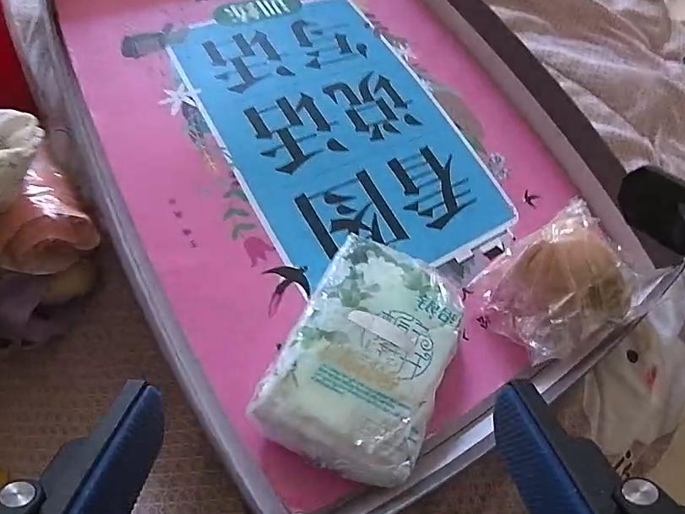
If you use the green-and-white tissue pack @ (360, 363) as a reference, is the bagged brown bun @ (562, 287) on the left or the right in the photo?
right
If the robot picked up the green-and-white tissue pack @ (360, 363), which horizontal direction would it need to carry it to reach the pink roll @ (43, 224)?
left
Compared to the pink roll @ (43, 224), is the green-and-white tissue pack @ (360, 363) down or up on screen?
down
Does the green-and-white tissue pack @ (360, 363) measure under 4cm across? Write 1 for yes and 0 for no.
0
